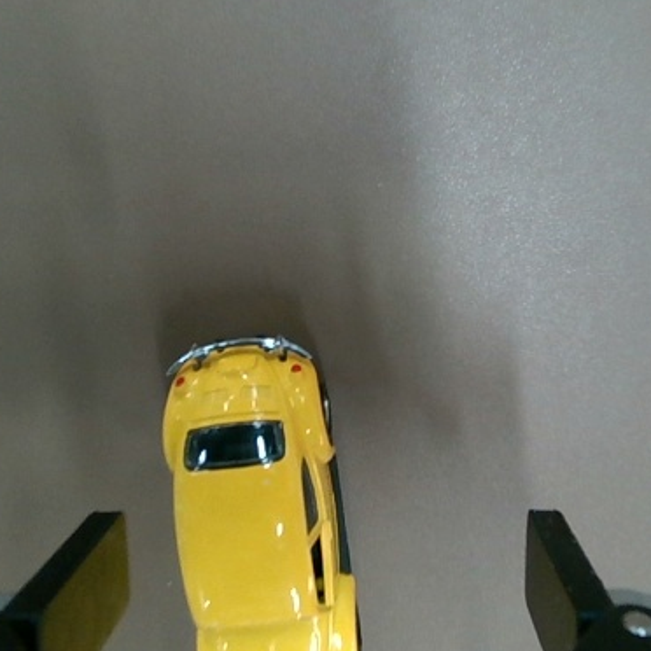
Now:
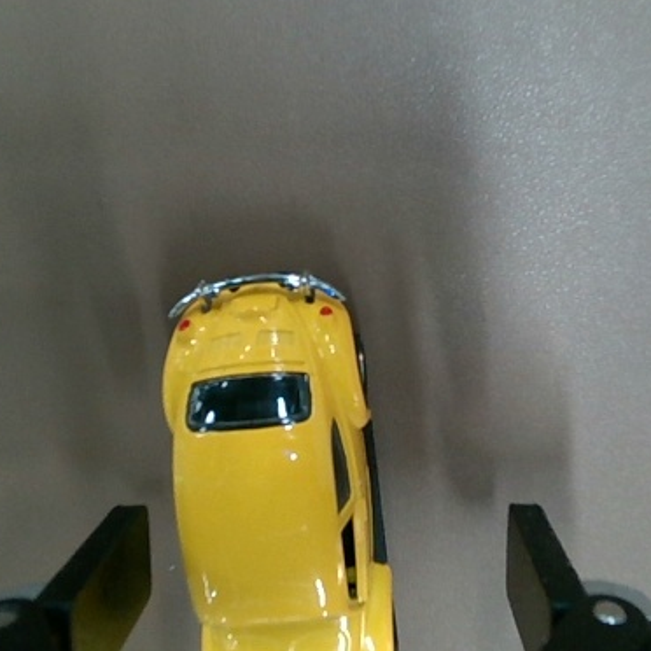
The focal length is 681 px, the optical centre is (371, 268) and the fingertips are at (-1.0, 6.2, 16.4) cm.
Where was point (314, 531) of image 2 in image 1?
[289, 550]
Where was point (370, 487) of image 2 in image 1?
[335, 509]
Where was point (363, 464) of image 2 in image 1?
[328, 492]
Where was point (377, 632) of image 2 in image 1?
[342, 630]
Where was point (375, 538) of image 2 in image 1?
[340, 552]
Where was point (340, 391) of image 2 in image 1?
[308, 433]
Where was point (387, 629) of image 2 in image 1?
[351, 627]
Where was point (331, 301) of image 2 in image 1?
[300, 360]
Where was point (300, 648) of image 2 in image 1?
[278, 646]
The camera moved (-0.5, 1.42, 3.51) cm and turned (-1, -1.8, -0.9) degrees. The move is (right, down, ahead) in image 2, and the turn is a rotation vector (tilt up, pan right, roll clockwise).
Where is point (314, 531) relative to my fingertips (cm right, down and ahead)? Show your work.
Match in image 1: (289, 550)
Lens distortion: small
With the camera's turn undone = (289, 550) rotated by (1, 1.8, 0.9) degrees = (307, 534)
Parallax in x = 307 - 314 = -7 px, too small to triangulate
Estimated depth ≈ 14.0 cm
Right of the camera = (x - centre x) × depth / focal length = (314 - 371) × 14.0 / 681 = -1.2 cm
Down from the camera = (y - centre y) × depth / focal length = (531 - 268) × 14.0 / 681 = 5.4 cm
Offset = (right, down, depth) - fingertips = (-1.2, 5.4, 14.0) - (-1.0, 6.2, 16.4) = (-0.2, -0.8, -2.4) cm
Would closing now pinch that exact spot? yes
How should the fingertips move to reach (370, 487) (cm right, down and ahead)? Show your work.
Match in image 1: (335, 509)
Lens distortion: small
With the camera's turn undone = (335, 509) rotated by (1, 1.8, 0.9) degrees = (353, 495)
Parallax in x = 353 - 370 = -17 px
Pixels from centre = 353 - 371 = -18 px
Depth = (focal length × move right - pixels from centre × move ahead) / parallax = (681 × (-0.5) - (-18) × 3.51) / (-17) = (-340.5 - (-63.18)) / (-17) = -277.32 / (-17) = 16.3 cm
Right of the camera = (x - centre x) × depth / focal length = (370 - 371) × 16.3 / 681 = 0.0 cm
Down from the camera = (y - centre y) × depth / focal length = (487 - 268) × 16.3 / 681 = 5.2 cm
Offset = (right, down, depth) - fingertips = (0.0, 5.2, 16.3) - (-1.0, 6.2, 16.4) = (1.0, -1.0, -0.1) cm
Would closing now pinch that exact spot? yes
